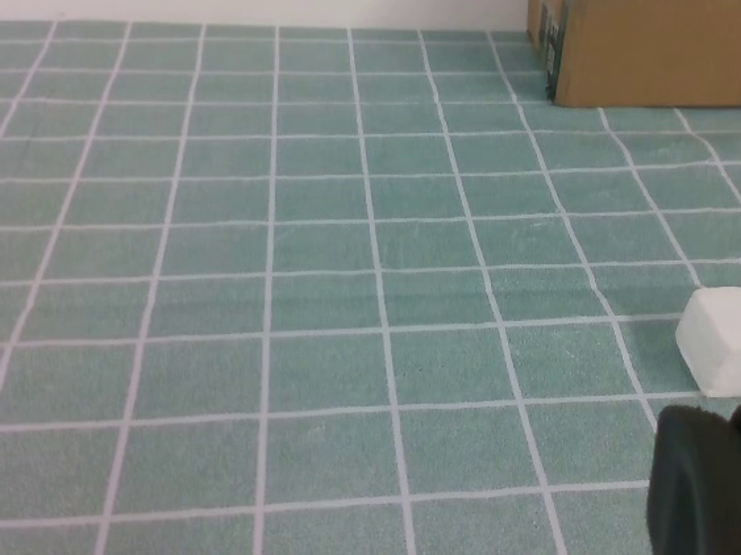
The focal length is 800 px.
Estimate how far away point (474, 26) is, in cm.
54.9
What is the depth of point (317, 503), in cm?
26.5
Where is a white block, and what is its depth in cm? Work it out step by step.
Position in the image: (740, 342)
Opposite edges: (740, 287), (740, 396)
Span in the image = 396 - 287 = 109 px
Real span: about 4.3 cm
Distance from the camera = focal length * real span / span in the image = 800 * 4.3 / 109 = 31.6 cm
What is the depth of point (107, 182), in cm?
40.0
